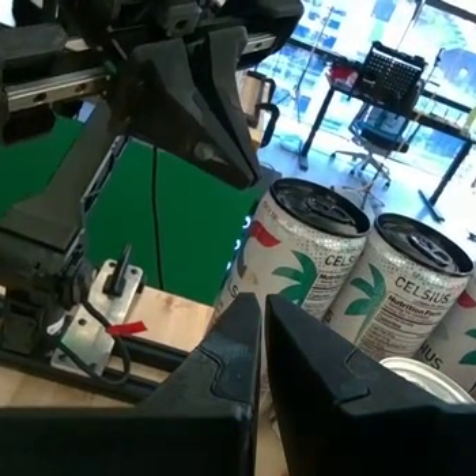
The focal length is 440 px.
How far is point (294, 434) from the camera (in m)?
0.08
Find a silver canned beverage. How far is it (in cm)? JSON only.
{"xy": [399, 294], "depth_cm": 21.1}
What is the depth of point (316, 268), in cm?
20.6
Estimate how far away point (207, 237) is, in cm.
142.8
